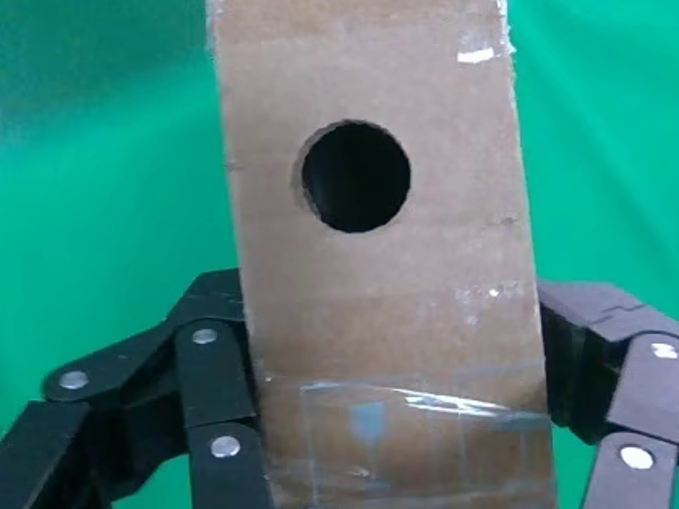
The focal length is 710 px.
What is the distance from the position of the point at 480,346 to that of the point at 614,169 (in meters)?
0.602

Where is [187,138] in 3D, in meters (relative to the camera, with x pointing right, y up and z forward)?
(-0.121, 0.092, 0.554)

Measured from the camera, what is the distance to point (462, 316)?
0.118 m

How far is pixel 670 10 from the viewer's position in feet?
2.361

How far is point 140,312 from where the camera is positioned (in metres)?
0.529

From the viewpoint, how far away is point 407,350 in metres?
0.118

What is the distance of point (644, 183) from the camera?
26.29 inches

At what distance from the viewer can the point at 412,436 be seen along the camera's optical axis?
0.389 feet

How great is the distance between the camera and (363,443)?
0.118 m

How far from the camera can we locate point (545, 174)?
2.124ft

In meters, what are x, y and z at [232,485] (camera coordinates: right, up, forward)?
(-0.014, -0.029, 0.091)

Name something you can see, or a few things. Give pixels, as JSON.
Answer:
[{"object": "taped box", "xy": [370, 240]}]
